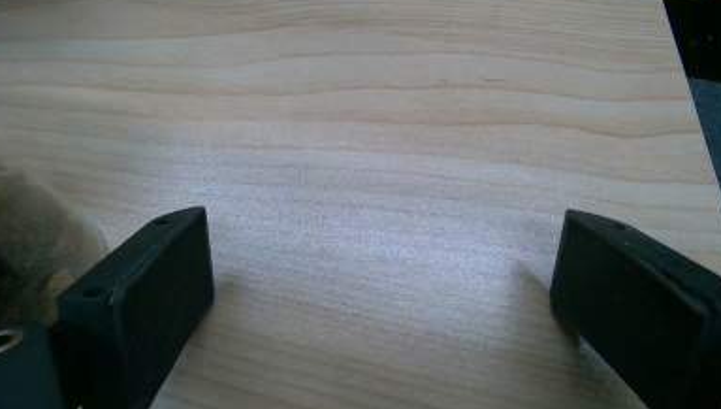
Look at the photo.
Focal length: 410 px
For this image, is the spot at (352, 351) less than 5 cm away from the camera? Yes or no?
no
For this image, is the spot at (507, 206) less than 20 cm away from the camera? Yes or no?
yes
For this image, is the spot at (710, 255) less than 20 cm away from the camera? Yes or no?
yes
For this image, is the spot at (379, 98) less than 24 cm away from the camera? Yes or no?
yes
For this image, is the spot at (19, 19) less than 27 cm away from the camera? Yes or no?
yes
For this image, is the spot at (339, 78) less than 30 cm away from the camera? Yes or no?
yes
